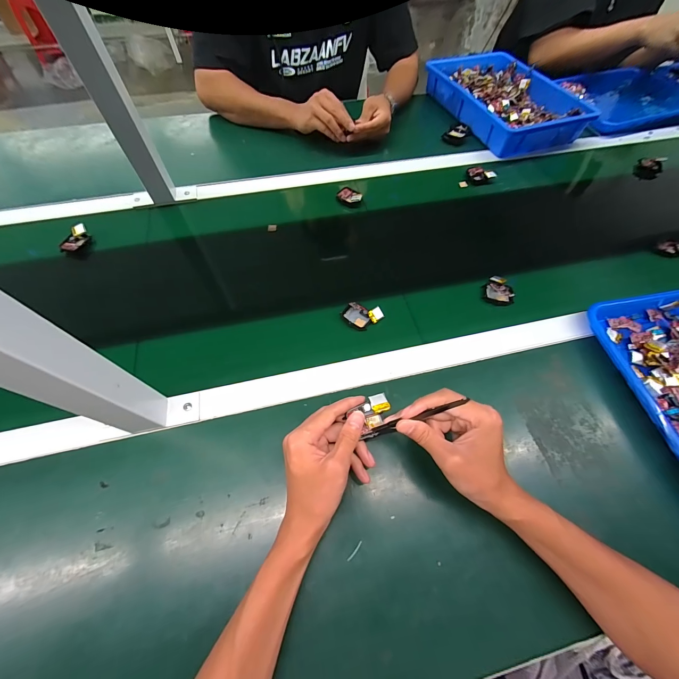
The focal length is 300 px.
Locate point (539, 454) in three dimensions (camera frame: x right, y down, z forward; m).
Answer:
(0.246, 0.142, 0.369)

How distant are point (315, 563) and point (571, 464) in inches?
12.66

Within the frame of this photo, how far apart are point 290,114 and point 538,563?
861 millimetres

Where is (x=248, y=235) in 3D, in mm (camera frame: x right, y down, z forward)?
(-244, -278, 800)

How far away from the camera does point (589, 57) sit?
801 mm

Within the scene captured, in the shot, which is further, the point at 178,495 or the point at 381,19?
the point at 381,19

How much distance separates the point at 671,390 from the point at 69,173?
109.5cm

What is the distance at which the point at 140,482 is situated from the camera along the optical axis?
1.133ft

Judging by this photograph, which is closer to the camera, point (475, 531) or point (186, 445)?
point (475, 531)

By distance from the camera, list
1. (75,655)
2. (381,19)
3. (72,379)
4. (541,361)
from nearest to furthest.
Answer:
(72,379) < (75,655) < (541,361) < (381,19)

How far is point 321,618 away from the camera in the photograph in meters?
0.29

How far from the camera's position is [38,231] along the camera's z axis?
0.50m

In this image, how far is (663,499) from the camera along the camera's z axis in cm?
35.4

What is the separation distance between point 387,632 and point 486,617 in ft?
0.33

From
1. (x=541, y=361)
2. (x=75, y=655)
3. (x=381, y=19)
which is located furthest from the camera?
(x=381, y=19)

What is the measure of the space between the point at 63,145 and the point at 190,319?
0.45 meters

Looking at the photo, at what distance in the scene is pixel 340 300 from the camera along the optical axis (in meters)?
0.94

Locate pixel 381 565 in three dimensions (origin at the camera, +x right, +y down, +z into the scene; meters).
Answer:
(0.044, 0.237, 0.313)

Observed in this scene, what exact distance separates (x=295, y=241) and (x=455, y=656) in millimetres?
860

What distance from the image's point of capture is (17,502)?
1.085ft

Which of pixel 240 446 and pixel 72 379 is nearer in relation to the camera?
pixel 72 379

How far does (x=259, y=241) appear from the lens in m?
0.82

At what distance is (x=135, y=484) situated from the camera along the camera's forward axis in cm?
34.4
